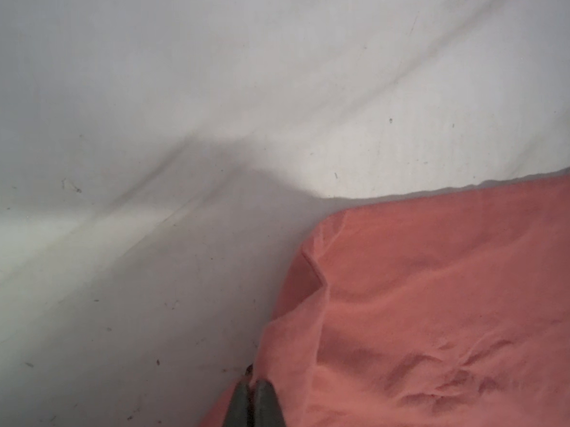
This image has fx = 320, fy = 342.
distance camera pixel 150,284
Use centimetres. A rough figure will do.
=> 13
pixel 440,80 further than 8 centimeters from cam
True or false?
=> True.
Under 33 centimeters from the camera, pixel 412,259? True or false?
=> True.
Compute the depth of pixel 352,110 in camera coordinates. Use centimetres. A rough figure will do.
=> 16
How far into the scene is pixel 386,164, counting from the camera, in centimetres? A rough figure will do.
=> 17
